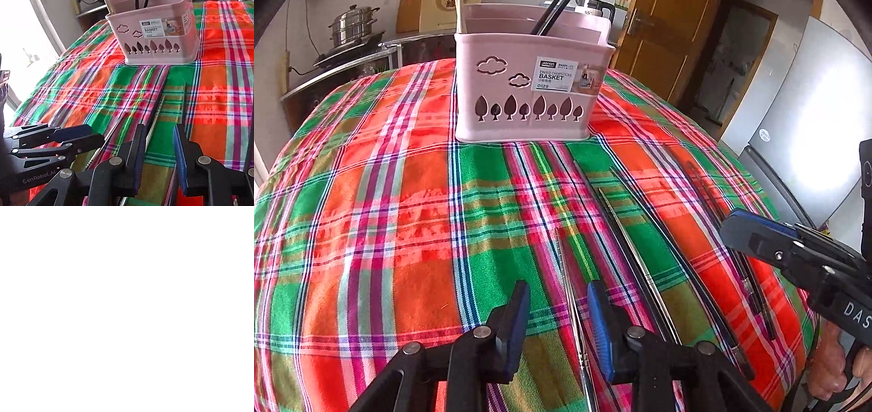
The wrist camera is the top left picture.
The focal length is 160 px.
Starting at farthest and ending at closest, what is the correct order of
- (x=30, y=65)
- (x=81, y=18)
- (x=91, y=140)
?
(x=30, y=65) > (x=81, y=18) > (x=91, y=140)

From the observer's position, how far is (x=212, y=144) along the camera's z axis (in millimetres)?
156

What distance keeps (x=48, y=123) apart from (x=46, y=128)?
105 millimetres

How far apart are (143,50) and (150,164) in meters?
0.208

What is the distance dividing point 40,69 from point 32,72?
0.401 m

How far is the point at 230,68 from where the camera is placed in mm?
210

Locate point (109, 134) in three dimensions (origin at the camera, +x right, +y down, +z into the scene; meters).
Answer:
(-0.025, 0.044, 0.226)

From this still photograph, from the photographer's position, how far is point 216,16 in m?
0.349

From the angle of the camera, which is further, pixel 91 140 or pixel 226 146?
pixel 91 140

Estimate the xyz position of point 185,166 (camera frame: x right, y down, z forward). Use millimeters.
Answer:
(28, 33, 75)

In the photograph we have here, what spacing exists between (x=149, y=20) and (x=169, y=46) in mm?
58

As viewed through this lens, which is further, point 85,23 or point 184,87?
point 85,23

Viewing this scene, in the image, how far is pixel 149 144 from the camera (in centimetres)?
19.1

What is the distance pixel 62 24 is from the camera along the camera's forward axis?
129.8 cm

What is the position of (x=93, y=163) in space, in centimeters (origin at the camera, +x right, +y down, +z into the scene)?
(-4.5, 7.9, 20.3)

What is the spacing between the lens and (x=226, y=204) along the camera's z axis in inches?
1.78

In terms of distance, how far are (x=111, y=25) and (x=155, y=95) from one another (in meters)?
0.153

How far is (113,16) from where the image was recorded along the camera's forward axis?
0.845 feet

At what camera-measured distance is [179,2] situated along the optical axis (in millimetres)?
191

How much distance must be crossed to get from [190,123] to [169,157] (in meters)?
0.050

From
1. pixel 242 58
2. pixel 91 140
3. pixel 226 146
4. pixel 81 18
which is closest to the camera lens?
pixel 226 146

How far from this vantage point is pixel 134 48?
0.302m

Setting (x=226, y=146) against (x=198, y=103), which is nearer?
(x=226, y=146)
